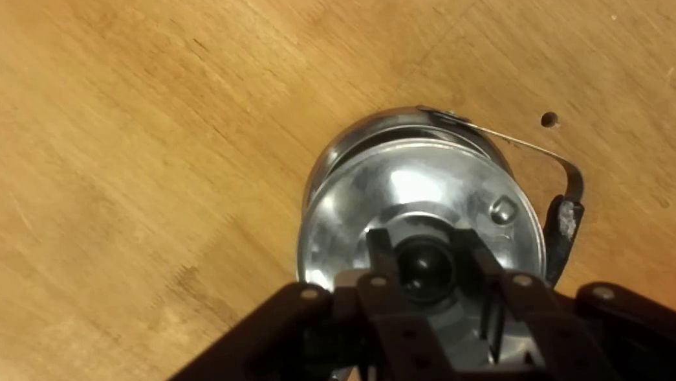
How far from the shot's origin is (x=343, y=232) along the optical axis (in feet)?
0.615

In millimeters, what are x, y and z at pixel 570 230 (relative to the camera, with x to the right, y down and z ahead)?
(111, 19, 226)

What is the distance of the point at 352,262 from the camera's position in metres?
0.188

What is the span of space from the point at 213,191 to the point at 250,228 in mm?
33

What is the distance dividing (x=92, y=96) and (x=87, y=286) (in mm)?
127

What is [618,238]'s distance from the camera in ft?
0.949

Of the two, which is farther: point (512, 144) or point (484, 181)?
point (512, 144)

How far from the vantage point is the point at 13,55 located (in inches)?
12.00

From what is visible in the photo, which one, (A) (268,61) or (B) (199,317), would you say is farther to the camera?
(B) (199,317)

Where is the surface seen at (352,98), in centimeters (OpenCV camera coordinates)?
(0.9, -5.6, 29.1)

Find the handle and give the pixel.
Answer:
(561, 236)

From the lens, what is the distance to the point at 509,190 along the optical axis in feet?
0.595

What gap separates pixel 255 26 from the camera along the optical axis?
289 millimetres

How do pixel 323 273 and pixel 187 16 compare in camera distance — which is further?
pixel 187 16

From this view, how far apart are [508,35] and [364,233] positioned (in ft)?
0.548

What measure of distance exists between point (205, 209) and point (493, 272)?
8.53 inches

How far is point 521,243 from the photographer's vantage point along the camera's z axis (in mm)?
182

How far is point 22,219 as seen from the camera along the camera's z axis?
1.051 ft
